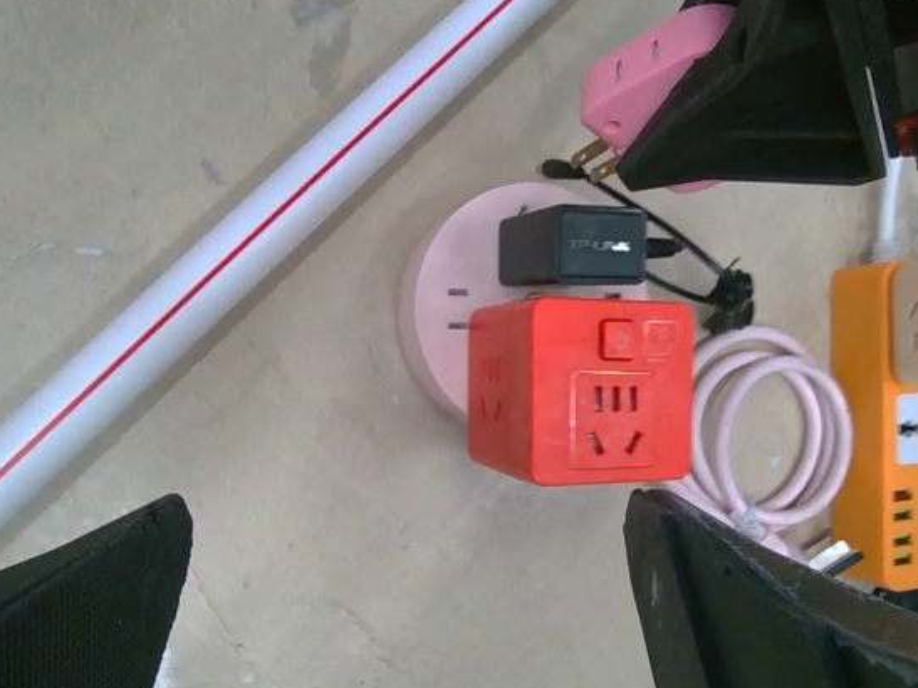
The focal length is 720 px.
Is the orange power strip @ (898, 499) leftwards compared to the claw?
No
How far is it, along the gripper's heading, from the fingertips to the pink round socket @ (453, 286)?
About 13.4 centimeters.
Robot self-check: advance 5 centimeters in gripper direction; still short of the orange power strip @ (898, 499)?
Yes
